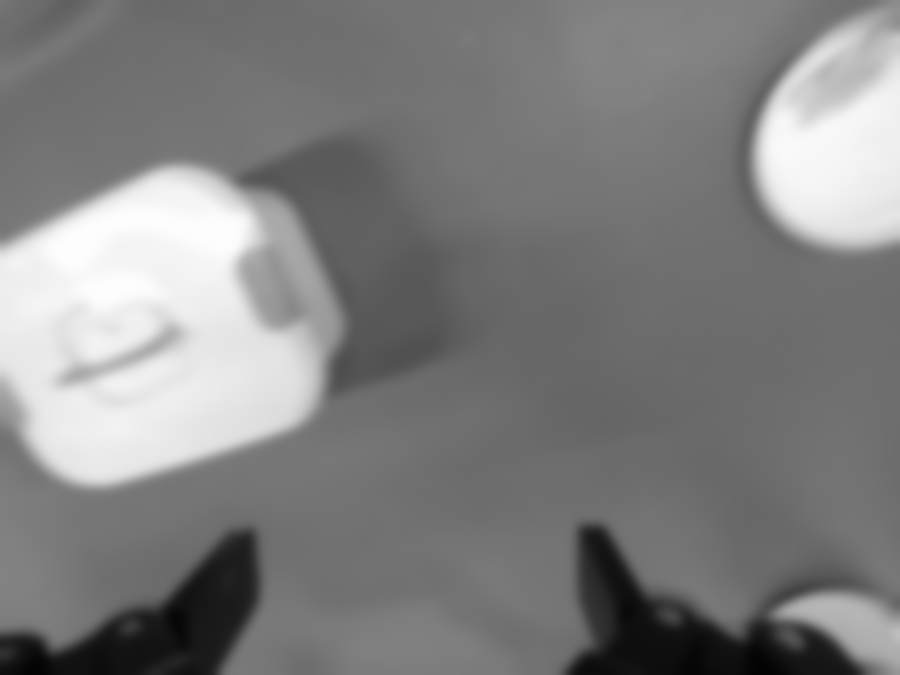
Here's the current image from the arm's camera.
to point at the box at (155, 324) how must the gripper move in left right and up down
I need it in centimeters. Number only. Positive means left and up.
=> (24.9, 3.7)
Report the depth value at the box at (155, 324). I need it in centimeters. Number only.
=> 47.7
